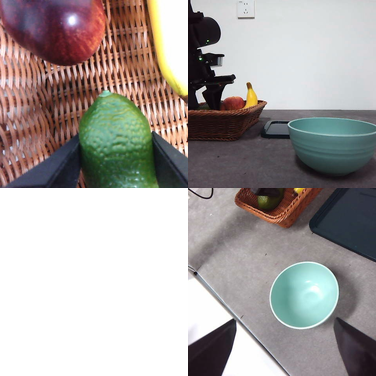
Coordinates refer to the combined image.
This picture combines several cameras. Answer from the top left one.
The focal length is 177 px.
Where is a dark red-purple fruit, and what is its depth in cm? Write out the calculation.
Pixel: (52, 29)
Endpoints: (8, 32), (103, 32)
Size in pixels = 103 − 8 = 95 px
Physical size ≈ 5.8 cm
Depth = focal length × physical size / size in pixels = 177 × 5.8 / 95 = 10.8 cm
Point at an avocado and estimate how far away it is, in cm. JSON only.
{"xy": [114, 145], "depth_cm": 9.1}
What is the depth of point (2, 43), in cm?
12.3
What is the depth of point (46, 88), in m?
0.154
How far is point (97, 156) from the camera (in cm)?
9.3
